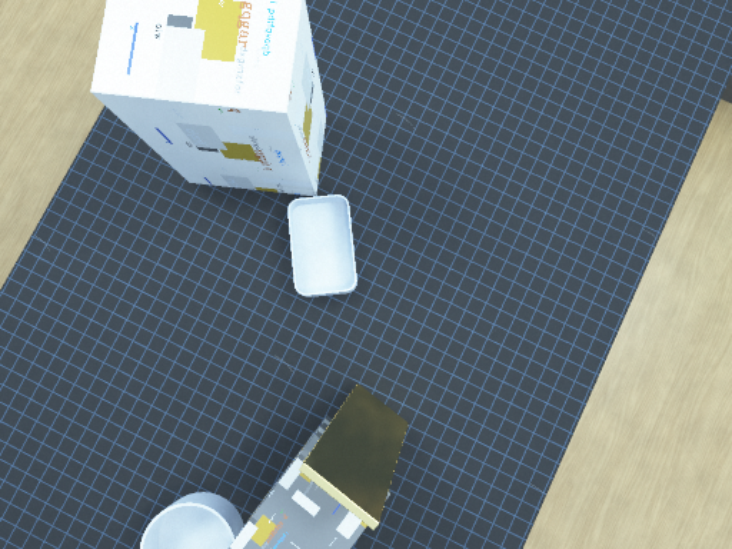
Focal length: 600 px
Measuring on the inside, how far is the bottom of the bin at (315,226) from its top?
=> 2.1 cm
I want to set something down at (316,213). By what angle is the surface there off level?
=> 0 deg
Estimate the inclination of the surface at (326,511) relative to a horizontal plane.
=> 0 deg
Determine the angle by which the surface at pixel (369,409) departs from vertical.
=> 16 deg
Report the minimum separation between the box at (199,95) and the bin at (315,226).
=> 0.6 cm
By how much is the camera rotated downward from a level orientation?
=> 83 deg
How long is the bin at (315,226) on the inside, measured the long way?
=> 9.0 cm
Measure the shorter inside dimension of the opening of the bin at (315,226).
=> 5.5 cm
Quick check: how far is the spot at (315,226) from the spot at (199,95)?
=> 22.3 cm
